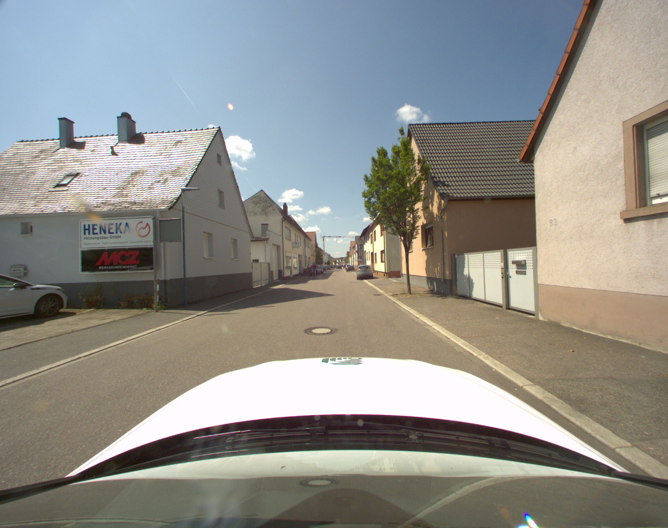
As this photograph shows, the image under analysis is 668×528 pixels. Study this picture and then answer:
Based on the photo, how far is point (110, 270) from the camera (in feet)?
32.7

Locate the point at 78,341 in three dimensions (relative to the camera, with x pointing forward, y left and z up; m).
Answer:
(5.57, 5.80, -1.73)

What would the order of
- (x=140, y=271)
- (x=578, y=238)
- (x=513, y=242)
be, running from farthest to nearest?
(x=513, y=242)
(x=140, y=271)
(x=578, y=238)

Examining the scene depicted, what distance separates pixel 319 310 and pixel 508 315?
544 cm

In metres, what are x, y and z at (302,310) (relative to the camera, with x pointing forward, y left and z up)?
(8.51, 1.23, -1.61)

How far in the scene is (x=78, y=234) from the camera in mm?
10198

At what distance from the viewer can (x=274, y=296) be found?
12899 mm

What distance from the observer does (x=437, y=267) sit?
12.0m

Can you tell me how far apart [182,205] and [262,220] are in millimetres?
17743

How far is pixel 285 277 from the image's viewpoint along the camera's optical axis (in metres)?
28.7

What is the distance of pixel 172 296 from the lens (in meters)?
10.1

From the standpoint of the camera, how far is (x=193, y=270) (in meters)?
11.4

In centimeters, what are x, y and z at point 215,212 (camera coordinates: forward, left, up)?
(1346, 666, 265)

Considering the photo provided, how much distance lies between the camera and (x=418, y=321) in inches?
261

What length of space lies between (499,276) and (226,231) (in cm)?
1365

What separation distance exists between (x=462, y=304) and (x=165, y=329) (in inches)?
357

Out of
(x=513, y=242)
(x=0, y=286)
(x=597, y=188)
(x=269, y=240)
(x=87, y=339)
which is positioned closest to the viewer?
(x=597, y=188)

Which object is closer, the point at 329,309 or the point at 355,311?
the point at 355,311

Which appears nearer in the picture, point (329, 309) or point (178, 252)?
point (329, 309)

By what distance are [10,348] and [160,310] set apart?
3.92 m

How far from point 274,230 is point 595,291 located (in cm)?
2641

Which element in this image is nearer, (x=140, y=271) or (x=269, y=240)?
(x=140, y=271)

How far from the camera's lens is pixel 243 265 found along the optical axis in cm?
1697
